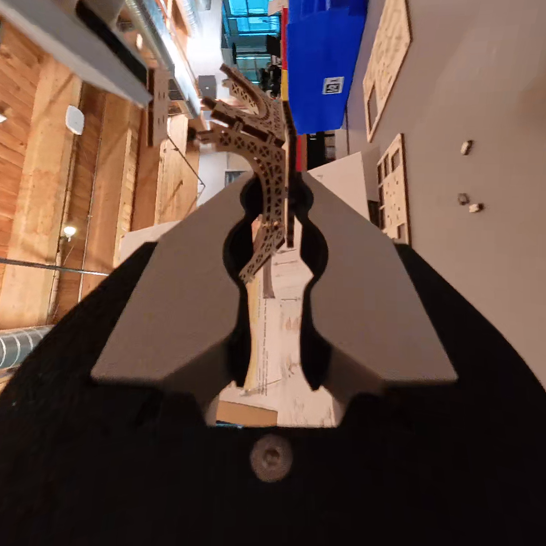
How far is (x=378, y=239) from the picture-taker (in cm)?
9.8

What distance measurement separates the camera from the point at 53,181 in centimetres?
340.8

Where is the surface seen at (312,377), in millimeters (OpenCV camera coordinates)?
(9, 21, 82)

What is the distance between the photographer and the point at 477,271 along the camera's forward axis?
7.49 inches

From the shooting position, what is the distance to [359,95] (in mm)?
474

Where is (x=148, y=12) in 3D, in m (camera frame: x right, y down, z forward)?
(-1.555, -3.291, 3.968)

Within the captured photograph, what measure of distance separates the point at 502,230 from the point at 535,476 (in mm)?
137

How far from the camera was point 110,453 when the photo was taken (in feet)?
0.184

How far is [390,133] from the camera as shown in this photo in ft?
1.097

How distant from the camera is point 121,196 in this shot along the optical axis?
464.9 centimetres

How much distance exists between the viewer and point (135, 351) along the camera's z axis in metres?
0.072

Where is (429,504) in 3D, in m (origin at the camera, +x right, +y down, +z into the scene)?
(0.020, 0.028, 0.052)

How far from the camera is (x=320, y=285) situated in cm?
8.5

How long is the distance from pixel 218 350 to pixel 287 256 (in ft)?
1.336
